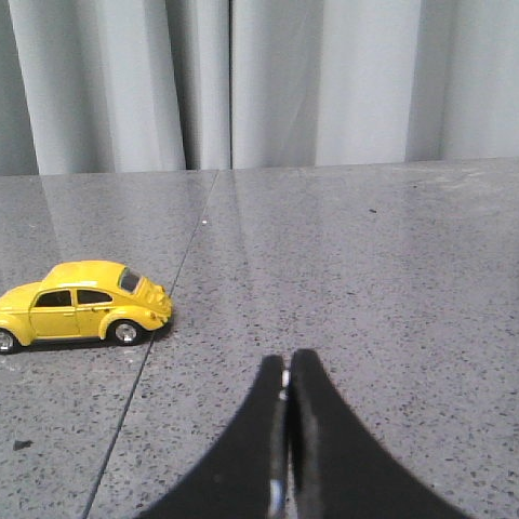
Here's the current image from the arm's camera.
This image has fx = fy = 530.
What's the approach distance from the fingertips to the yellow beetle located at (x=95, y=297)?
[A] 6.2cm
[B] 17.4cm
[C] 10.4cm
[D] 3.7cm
B
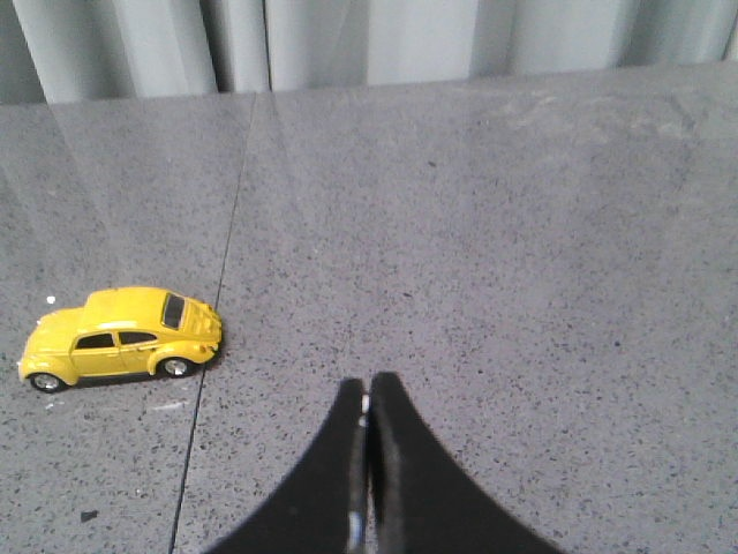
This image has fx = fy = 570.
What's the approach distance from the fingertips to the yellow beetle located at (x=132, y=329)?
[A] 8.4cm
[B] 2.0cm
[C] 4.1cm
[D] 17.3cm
D
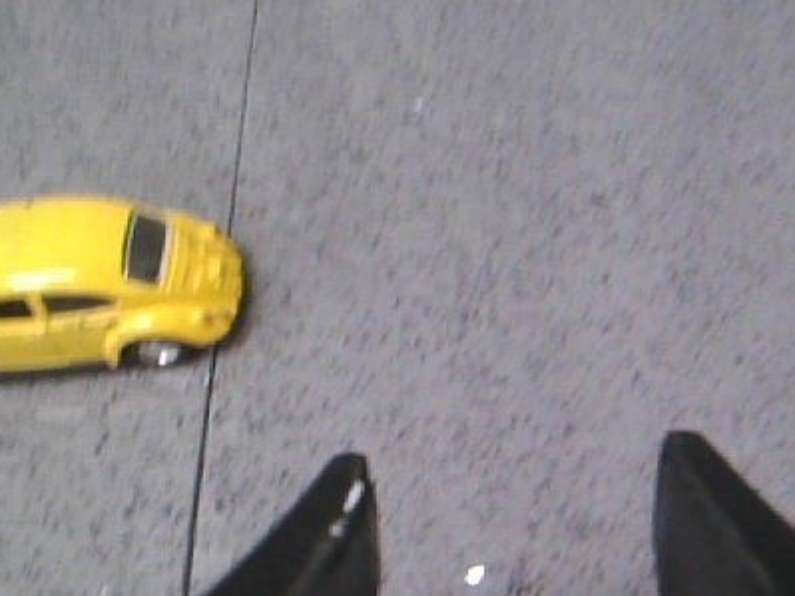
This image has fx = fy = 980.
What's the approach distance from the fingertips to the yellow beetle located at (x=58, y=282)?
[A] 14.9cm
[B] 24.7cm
A
